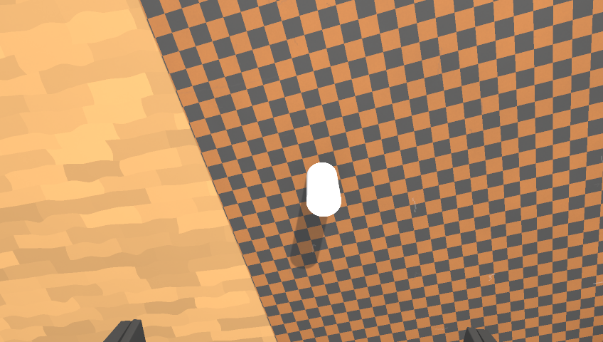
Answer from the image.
finger-to-point at <158, 258> gap ... 6 inches.
the cap forward separation from the jaw tips along the gripper's pointing direction ... 3 inches.
left/right shift for the point at <96, 53> ... Left 4 inches.
distance from fingertips to the point at <72, 296> ... 8 inches.
the point at <96, 53> depth from viewpoint ... 7 inches.
